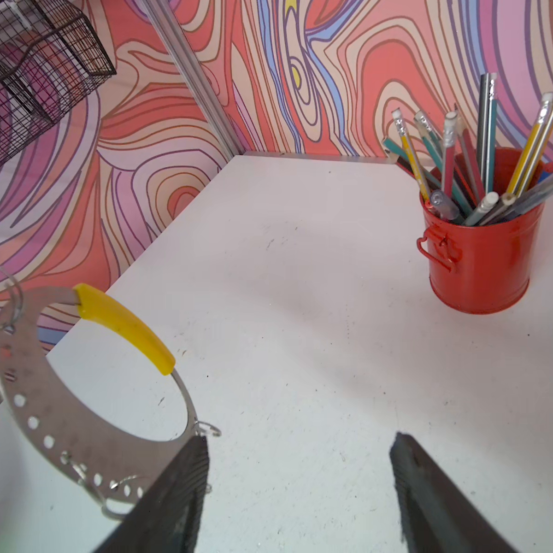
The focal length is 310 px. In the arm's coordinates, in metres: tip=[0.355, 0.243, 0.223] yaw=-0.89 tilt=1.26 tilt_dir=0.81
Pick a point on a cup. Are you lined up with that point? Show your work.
Cup: pixel (479, 258)
Spot straight below the gripper: (394, 533)
Error right in the image ≈ 0.117 m
Error up in the image ≈ 0.155 m
Image right, in the arm's axes = (cos(yaw), sin(yaw)) = (cos(-0.89), sin(-0.89)) = (0.629, -0.777)
Image up, in the arm's axes = (-sin(yaw), cos(yaw)) = (0.777, 0.629)
Move = error right * image right + error up * image up = 0.117 * (0.629, -0.777) + 0.155 * (0.777, 0.629) = (0.194, 0.007) m
Goal = tip + move = (0.355, 0.243) + (0.194, 0.007) = (0.549, 0.250) m
Distance to move = sqrt(0.194^2 + 0.007^2) = 0.194 m
Lined up (within 0.02 m)? 0.194 >= 0.02, so no
